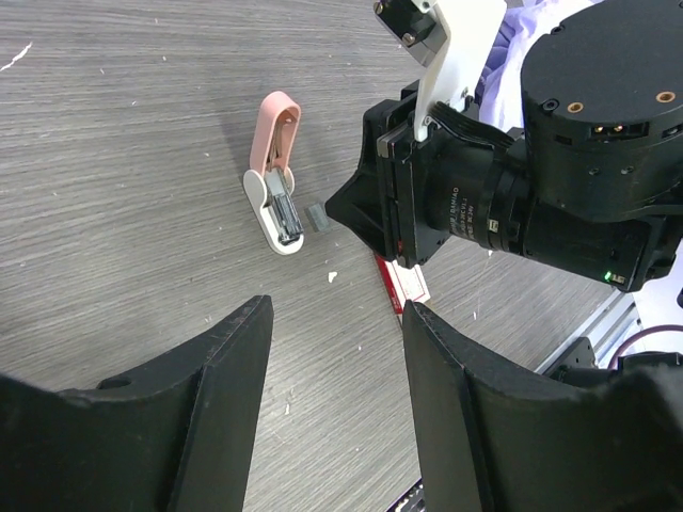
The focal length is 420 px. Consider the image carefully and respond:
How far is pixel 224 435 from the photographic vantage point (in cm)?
8.6

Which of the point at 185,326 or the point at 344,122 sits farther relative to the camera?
the point at 344,122

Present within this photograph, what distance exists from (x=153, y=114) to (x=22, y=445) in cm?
27.9

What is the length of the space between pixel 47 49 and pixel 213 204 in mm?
128

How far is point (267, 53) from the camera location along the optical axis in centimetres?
33.7

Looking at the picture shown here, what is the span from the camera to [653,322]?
69.4 centimetres

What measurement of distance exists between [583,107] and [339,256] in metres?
0.239

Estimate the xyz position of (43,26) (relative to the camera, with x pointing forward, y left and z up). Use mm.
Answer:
(243, 175, 136)

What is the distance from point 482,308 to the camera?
451mm

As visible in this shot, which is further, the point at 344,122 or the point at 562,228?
the point at 344,122

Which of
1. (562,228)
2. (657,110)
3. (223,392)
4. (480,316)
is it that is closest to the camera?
(223,392)

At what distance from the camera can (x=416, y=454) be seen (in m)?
0.360

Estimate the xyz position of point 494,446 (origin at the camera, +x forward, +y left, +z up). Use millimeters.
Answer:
(60, -22, -27)

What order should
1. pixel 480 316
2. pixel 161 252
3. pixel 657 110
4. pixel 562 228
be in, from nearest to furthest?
pixel 657 110 → pixel 562 228 → pixel 161 252 → pixel 480 316

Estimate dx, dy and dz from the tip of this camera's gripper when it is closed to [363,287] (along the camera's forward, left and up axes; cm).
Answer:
(20.7, -2.0, -0.8)

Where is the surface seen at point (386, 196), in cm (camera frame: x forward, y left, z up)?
(23.7, -2.5, 3.4)

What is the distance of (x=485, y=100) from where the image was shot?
1.481ft

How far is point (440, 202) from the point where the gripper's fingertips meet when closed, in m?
0.102

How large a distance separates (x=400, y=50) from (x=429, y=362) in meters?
0.421

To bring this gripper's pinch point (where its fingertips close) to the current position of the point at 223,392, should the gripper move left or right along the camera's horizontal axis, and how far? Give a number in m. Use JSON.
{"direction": "left", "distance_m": 0.022}

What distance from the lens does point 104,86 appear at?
0.258 meters

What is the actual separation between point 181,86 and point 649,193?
27.9cm

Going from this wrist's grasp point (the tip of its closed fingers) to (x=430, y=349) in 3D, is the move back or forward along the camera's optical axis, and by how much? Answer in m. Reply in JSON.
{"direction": "back", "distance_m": 0.050}

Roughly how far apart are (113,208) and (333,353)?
0.184 meters

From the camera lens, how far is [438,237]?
0.847ft

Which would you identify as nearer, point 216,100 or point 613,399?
point 613,399

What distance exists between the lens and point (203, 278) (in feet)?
0.904
